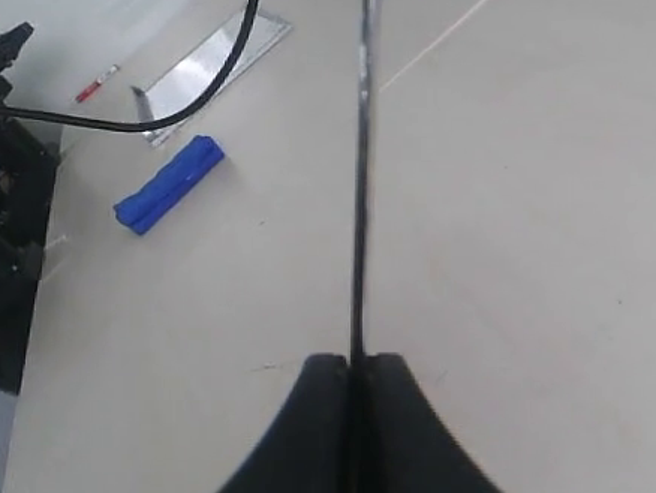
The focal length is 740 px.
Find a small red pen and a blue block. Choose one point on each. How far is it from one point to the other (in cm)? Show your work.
Small red pen: at (98, 83), depth ≈ 189.8 cm
Blue block: at (169, 183), depth ≈ 89.3 cm
Offset across the image ≈ 51.6 cm
Depth offset = 189.8 - 89.3 = 100.5 cm
Total distance = sqrt(offset across the image^2 + depth offset^2) = sqrt(51.6^2 + 100.5^2) = 113.0 cm
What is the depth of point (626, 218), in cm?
43.0
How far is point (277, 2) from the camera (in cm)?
134.3
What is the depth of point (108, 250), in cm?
93.0
